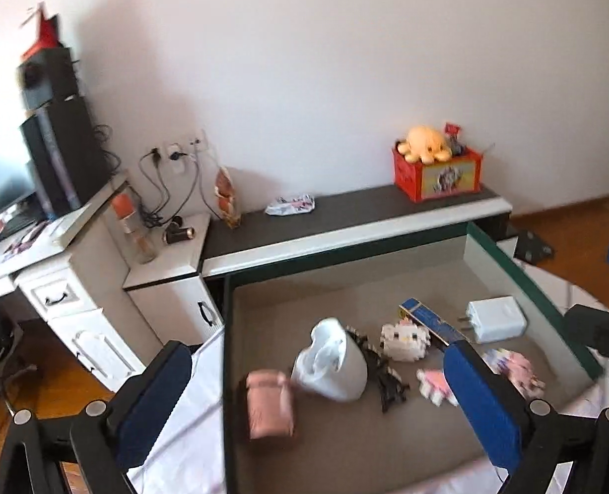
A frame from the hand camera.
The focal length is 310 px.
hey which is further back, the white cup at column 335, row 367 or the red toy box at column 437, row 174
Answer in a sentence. Between the white cup at column 335, row 367 and the red toy box at column 437, row 174, the object deeper in the scene is the red toy box.
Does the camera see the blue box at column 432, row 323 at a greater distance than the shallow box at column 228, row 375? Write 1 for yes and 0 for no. 1
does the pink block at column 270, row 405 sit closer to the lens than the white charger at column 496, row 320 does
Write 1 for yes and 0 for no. 1
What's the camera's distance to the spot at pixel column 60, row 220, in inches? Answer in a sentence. The camera sees the spot at pixel column 60, row 220 at a depth of 30.1 in.
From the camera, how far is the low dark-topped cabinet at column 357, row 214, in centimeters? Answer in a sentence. In camera coordinates, the low dark-topped cabinet at column 357, row 214 has a depth of 110.2 cm.
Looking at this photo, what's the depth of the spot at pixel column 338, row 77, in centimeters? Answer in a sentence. The spot at pixel column 338, row 77 sits 102.8 cm from the camera.
